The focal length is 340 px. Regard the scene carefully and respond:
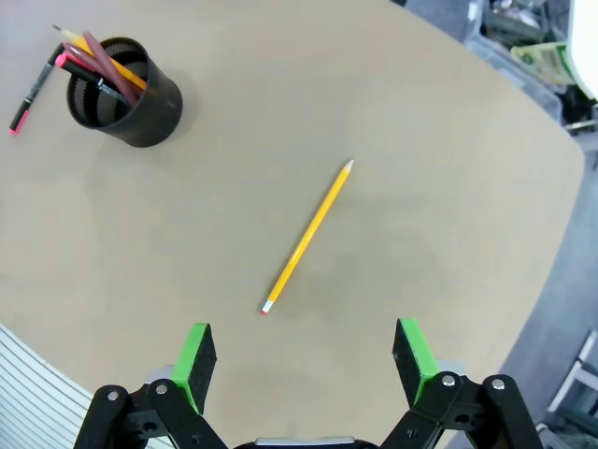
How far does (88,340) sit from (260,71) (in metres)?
0.369

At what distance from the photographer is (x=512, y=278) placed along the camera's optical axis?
0.359 metres

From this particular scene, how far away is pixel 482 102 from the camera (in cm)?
34.1

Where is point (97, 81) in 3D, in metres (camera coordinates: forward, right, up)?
(0.239, -0.176, 0.132)

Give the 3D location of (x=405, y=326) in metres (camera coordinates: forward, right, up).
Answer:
(0.123, 0.041, -0.036)

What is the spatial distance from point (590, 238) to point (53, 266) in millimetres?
2189

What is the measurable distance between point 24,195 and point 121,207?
15.3 centimetres

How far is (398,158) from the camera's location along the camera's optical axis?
34.2 centimetres

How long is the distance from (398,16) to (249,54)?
18.0 centimetres

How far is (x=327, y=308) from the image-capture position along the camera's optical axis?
351 millimetres

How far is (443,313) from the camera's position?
1.174 feet

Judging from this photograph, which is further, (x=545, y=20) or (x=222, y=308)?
(x=545, y=20)

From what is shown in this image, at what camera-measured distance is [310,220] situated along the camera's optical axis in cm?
34.3

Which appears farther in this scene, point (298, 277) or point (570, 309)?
point (570, 309)

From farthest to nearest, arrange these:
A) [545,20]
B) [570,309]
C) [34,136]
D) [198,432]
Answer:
[570,309]
[545,20]
[34,136]
[198,432]

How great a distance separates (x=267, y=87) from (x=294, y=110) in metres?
0.038

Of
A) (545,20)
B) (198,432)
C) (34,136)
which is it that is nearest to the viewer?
(198,432)

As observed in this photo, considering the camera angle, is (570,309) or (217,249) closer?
(217,249)

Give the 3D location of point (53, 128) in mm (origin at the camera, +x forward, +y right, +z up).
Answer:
(319, -295, 126)

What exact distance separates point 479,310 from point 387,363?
12.9 cm

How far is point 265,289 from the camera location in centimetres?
34.6

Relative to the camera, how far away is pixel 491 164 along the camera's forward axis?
347mm

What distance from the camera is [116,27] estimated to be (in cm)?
31.3
